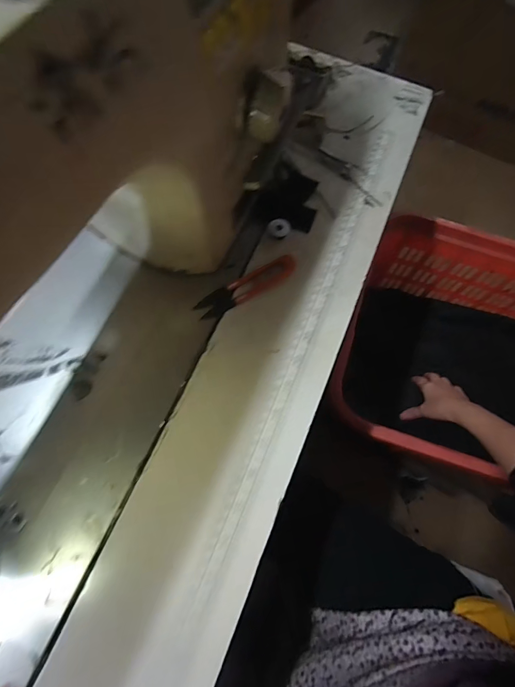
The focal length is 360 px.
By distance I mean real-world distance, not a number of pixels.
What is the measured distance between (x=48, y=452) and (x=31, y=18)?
0.887 ft

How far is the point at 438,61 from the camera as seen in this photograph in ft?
4.047

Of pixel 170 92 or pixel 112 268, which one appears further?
pixel 112 268

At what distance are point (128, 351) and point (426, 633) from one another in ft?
1.339

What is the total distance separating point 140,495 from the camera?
27.5 centimetres

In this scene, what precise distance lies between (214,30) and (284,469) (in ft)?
0.939

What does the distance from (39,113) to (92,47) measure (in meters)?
0.033

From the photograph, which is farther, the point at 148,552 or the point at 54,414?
the point at 54,414

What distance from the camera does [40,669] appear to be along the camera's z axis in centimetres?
24.3

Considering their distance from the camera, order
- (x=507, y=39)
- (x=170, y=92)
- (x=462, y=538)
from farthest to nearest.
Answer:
(x=507, y=39)
(x=462, y=538)
(x=170, y=92)

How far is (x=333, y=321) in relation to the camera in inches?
12.91

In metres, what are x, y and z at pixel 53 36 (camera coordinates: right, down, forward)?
(-0.065, -0.099, 0.113)

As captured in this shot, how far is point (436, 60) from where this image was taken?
4.054ft

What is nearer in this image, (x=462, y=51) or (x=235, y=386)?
(x=235, y=386)

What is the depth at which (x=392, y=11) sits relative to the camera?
1.556 m

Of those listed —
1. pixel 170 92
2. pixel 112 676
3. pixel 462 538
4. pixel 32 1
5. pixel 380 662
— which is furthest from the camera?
pixel 462 538

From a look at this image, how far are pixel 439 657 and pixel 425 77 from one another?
167.1cm

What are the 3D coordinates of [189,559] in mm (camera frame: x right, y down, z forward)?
(-49, 155, 264)

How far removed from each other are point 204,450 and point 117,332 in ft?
0.416

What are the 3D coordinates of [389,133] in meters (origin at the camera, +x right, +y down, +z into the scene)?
(0.154, -0.246, 0.408)

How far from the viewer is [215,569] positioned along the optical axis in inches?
10.36

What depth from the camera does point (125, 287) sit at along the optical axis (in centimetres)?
32.8

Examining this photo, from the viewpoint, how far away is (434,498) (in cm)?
94.9
